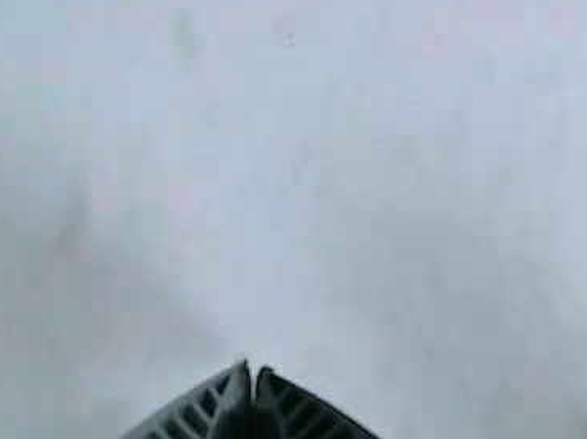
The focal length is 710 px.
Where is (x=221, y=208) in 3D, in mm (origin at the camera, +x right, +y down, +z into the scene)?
(-15, -2, 152)

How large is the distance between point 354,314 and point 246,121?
47mm

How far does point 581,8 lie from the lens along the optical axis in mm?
165

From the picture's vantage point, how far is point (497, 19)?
162 millimetres

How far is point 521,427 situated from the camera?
15.4cm

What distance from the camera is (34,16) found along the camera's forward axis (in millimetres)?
152

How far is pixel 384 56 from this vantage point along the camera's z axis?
0.159 m

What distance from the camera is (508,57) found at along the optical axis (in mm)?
162

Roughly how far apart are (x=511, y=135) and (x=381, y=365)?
58 millimetres

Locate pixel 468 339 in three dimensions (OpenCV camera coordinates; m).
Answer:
(0.038, 0.026, 0.155)

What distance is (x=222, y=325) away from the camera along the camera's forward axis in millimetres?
149

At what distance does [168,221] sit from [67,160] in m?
0.024

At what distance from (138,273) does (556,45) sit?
105 mm

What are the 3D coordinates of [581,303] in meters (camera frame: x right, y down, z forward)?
(0.064, 0.019, 0.158)

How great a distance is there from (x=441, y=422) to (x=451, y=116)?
0.219ft

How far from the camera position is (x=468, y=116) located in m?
0.159

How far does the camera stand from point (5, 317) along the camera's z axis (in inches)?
5.72
